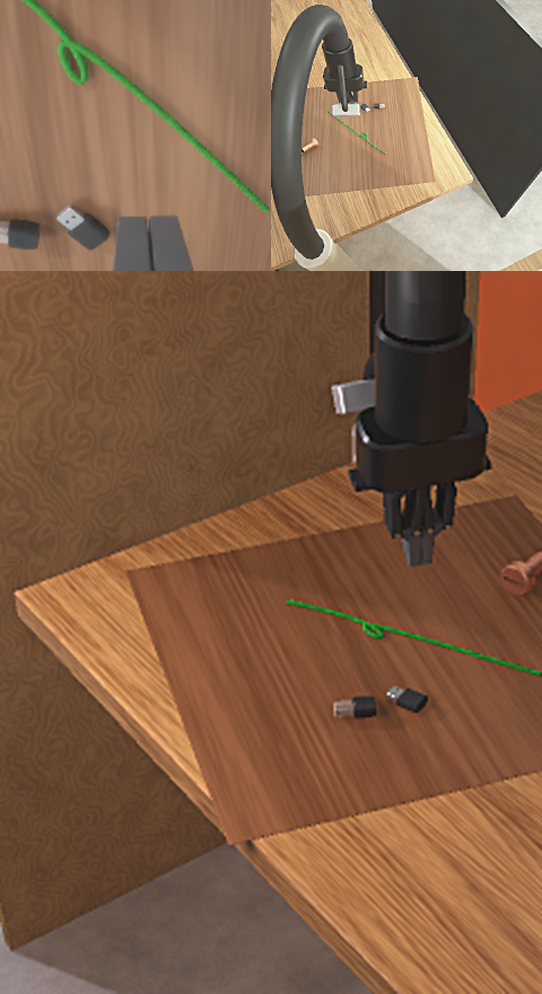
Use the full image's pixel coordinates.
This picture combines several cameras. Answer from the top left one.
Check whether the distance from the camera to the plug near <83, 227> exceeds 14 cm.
Yes

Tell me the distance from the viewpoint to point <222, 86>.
Somewhere near 19.9 cm.

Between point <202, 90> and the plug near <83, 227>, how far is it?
10.2 cm

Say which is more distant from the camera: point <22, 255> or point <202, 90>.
Point <22, 255> is further.

